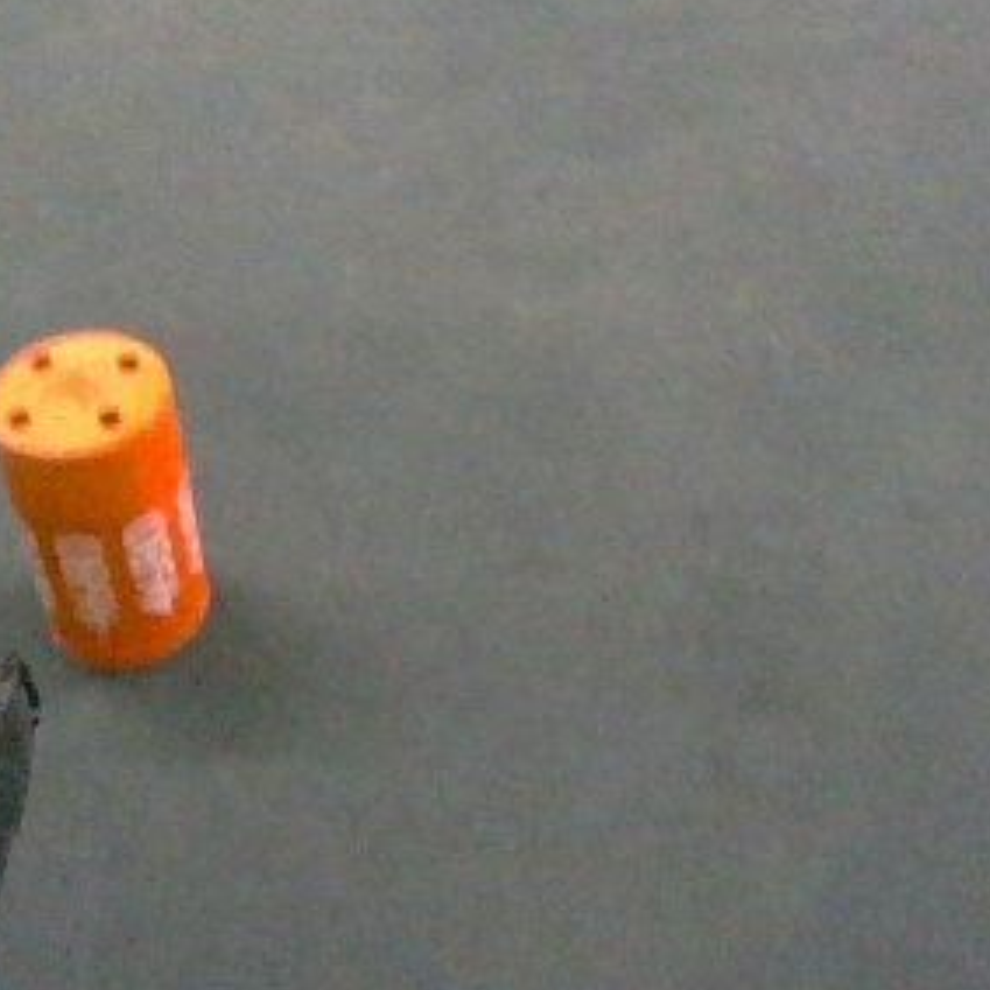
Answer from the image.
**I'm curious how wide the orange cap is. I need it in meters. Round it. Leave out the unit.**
0.04

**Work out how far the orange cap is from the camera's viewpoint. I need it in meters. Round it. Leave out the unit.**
0.34

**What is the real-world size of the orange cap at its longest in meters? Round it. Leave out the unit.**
0.09

